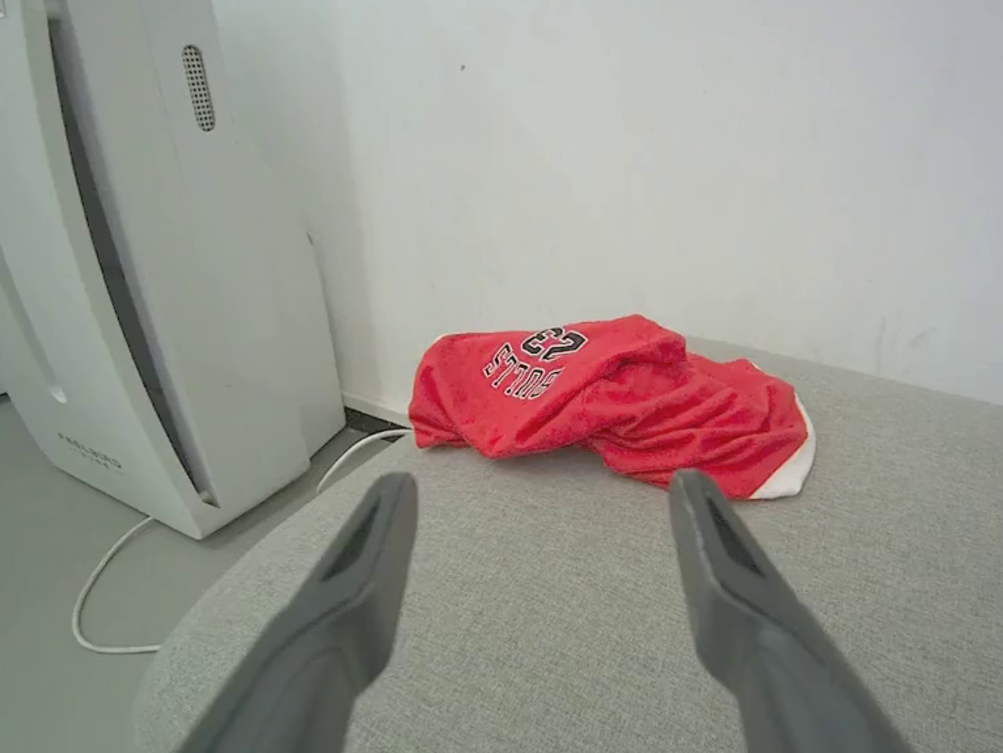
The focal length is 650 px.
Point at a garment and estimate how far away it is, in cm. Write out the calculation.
Pixel: (597, 385)
Opposite edges: (420, 363), (809, 426)
Span in the image = sqrt((809 - 420)**2 + (426 - 363)**2) = 394 px
True span ~ 25.5 cm
Distance = focal length * true span / span in the image = 650 * 25.5 / 394 = 42.1 cm
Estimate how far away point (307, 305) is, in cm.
100.2
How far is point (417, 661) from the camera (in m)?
0.29
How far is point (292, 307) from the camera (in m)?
0.96
